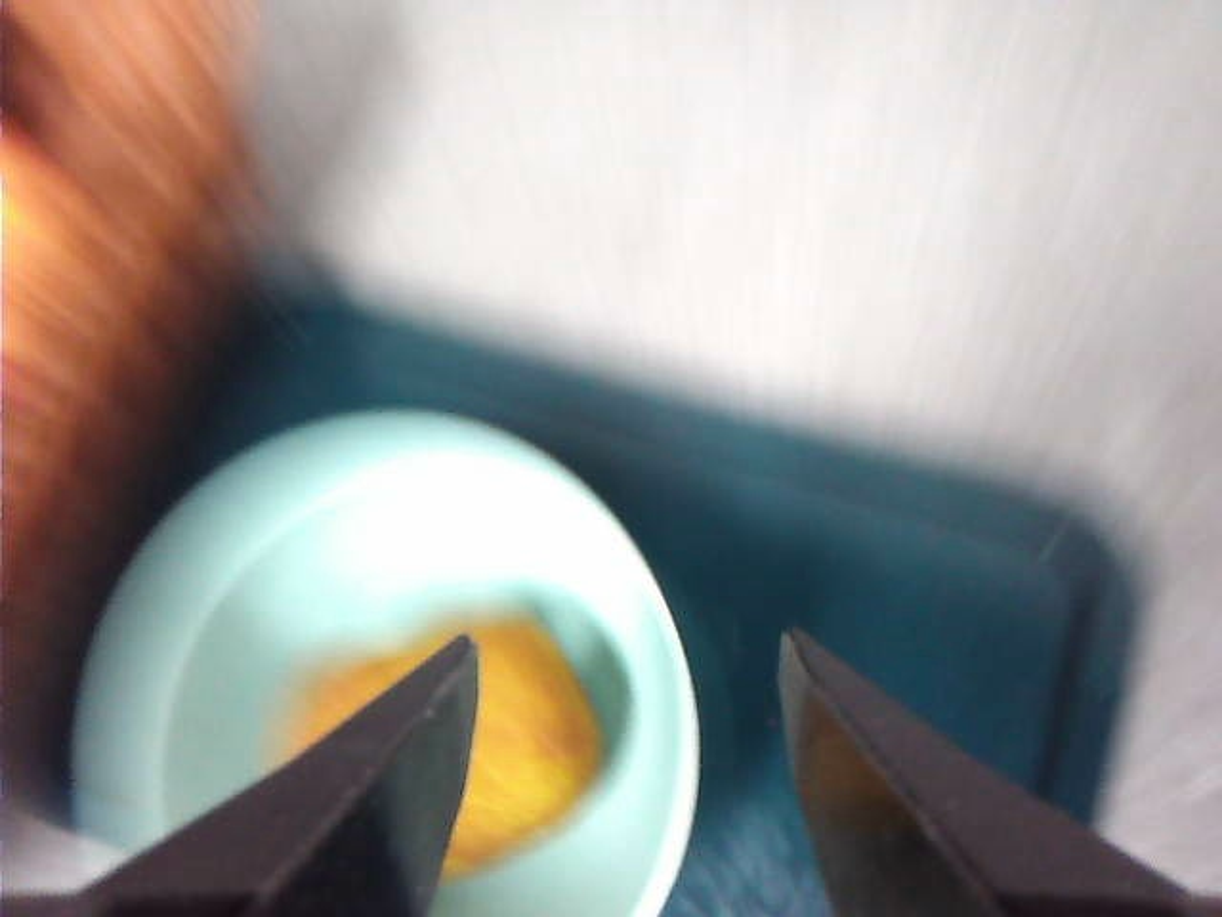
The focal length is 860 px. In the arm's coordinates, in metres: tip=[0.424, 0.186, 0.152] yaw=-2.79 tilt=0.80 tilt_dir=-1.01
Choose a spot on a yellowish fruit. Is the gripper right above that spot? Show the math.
Yellowish fruit: at (506, 734)
Spot straight below the gripper: (691, 714)
Error right in the image ≈ -0.042 m
Error up in the image ≈ -0.003 m
Image right, in the arm's axes = (cos(yaw), sin(yaw)) = (cos(-2.79), sin(-2.79)) = (-0.939, -0.344)
Image up, in the arm's axes = (-sin(yaw), cos(yaw)) = (0.344, -0.939)
Move = error right × image right + error up × image up = -0.042 × (-0.939, -0.344) + (-0.003) × (0.344, -0.939) = (0.038, 0.017) m
New position = tip + move = (0.424, 0.186) + (0.038, 0.017) = (0.462, 0.203) m
Distance to move = √(0.038² + 0.017²) = 0.042 m
Lined up (within 0.02 m)? 0.042 ≥ 0.02, so no
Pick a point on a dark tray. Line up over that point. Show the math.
Dark tray: at (900, 575)
Spot straight below the gripper: (691, 714)
Error right in the image ≈ 0.051 m
Error up in the image ≈ 0.042 m
Image right, in the arm's axes = (cos(yaw), sin(yaw)) = (cos(-2.79), sin(-2.79)) = (-0.939, -0.344)
Image up, in the arm's axes = (-sin(yaw), cos(yaw)) = (0.344, -0.939)
Move = error right × image right + error up × image up = 0.051 × (-0.939, -0.344) + 0.042 × (0.344, -0.939) = (-0.033, -0.057) m
New position = tip + move = (0.424, 0.186) + (-0.033, -0.057) = (0.391, 0.129) m
Distance to move = √((-0.033)² + (-0.057)²) = 0.066 m
Already lined up (within 0.02 m)? 0.066 ≥ 0.02, so no
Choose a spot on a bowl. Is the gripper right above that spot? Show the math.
Bowl: at (228, 575)
Spot straight below the gripper: (691, 714)
Error right in the image ≈ -0.122 m
Error up in the image ≈ 0.038 m
Image right, in the arm's axes = (cos(yaw), sin(yaw)) = (cos(-2.79), sin(-2.79)) = (-0.939, -0.344)
Image up, in the arm's axes = (-sin(yaw), cos(yaw)) = (0.344, -0.939)
Move = error right × image right + error up × image up = -0.122 × (-0.939, -0.344) + 0.038 × (0.344, -0.939) = (0.128, 0.006) m
New position = tip + move = (0.424, 0.186) + (0.128, 0.006) = (0.552, 0.192) m
Distance to move = √(0.128² + 0.006²) = 0.128 m
Lined up (within 0.02 m)? 0.128 ≥ 0.02, so no
